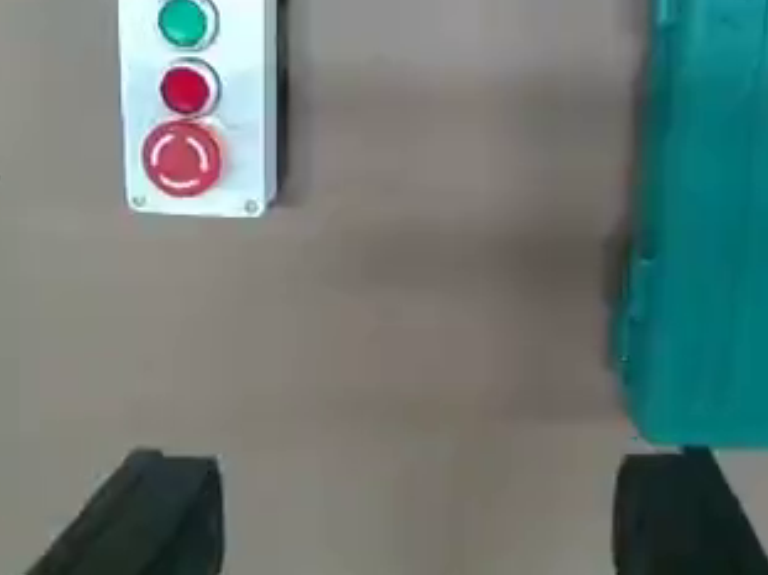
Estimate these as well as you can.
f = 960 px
**Question:** need width of the larger red emergency stop button @ <179, 154>
**Answer:** Approximately 3.8 centimeters.

